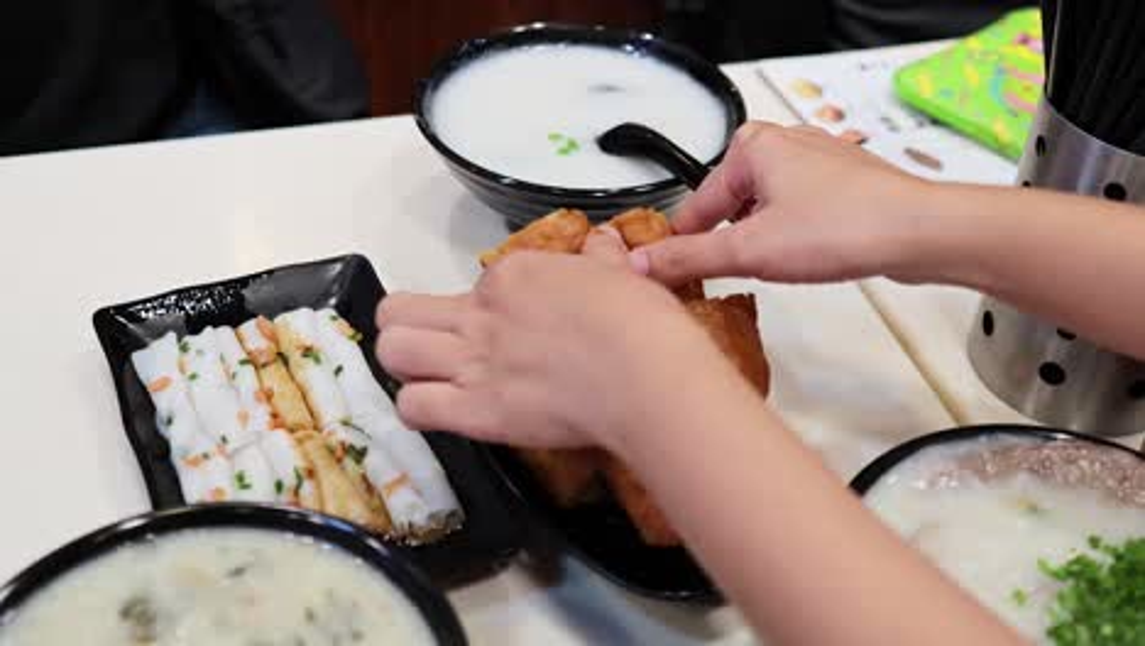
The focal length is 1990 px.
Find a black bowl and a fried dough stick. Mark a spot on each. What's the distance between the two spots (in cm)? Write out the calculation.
Black bowl: pixel (556, 196), depth: about 105.7 cm
Fried dough stick: pixel (546, 236), depth: about 98.9 cm
Gap across the image: about 2.4 cm
Depth gap = 105.7 - 98.9 = 6.8 cm
Distance = sqrt(gap across the image^2 + depth gap^2) = sqrt(2.4^2 + 6.8^2) = 7.2 cm
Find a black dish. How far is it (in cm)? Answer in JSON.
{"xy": [275, 299], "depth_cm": 103.5}
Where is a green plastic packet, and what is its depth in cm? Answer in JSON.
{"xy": [984, 81], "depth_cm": 129.8}
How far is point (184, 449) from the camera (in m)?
0.936
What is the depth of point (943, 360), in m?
1.087
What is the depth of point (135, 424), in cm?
95.4
